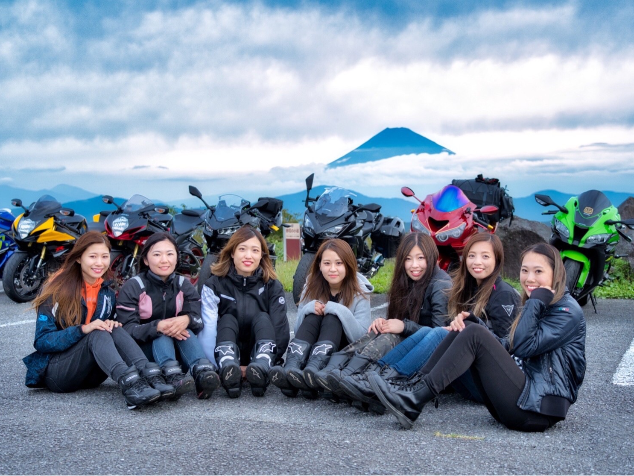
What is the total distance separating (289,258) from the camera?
13.3m

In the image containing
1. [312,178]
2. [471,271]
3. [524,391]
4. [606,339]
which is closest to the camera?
[524,391]

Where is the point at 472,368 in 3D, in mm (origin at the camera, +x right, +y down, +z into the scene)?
(822, 688, 3481)

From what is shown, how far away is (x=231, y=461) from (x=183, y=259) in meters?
5.47

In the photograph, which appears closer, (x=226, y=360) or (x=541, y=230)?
(x=226, y=360)

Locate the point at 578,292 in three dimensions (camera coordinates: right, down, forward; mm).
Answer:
(2824, 588, 7109)

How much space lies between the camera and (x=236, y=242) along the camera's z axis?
469cm

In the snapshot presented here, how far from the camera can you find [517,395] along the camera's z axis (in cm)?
339

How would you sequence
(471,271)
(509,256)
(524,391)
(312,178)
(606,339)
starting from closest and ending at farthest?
(524,391), (471,271), (606,339), (312,178), (509,256)

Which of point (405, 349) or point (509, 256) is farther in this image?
point (509, 256)

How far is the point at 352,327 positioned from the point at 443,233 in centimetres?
247

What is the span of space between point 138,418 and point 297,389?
3.12ft

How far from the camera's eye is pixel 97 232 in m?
4.41

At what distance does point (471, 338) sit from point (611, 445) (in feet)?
2.83

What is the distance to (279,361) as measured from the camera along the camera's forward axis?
14.8 ft

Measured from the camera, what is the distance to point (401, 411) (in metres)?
3.43

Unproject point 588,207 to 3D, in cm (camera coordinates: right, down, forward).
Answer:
(294, -33, 711)

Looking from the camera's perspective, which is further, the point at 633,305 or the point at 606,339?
the point at 633,305

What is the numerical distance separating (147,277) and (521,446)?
2588 mm

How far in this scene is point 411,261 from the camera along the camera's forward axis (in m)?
4.41

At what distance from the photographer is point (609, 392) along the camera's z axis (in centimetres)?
436

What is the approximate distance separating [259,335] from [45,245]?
5.06m

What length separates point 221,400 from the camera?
4142 mm
